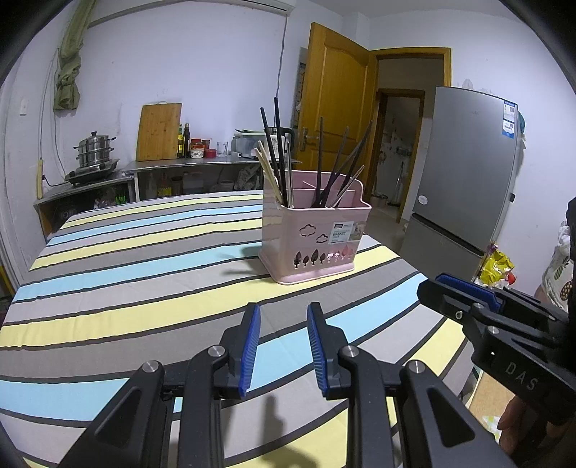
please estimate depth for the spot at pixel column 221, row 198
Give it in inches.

25.1 inches

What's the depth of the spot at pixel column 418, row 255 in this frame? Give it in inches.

43.1 inches

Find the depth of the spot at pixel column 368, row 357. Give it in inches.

2.8 inches

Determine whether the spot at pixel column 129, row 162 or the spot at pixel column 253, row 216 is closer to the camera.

the spot at pixel column 253, row 216

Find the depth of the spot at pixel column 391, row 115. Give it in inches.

116.1 inches

